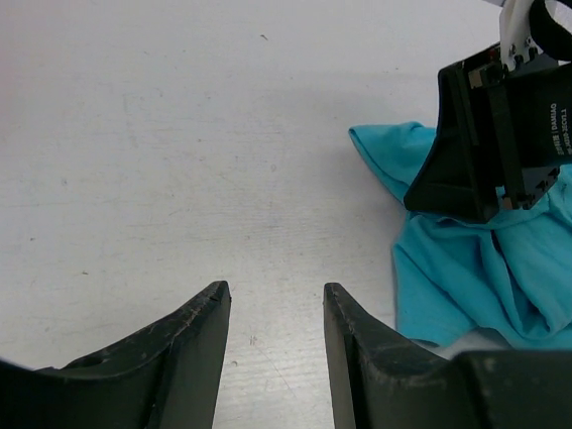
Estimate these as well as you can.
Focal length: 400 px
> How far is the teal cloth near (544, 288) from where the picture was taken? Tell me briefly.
Approximately 29.0 cm.
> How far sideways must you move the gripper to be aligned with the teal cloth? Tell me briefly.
Looks like 19.3 cm to the right.
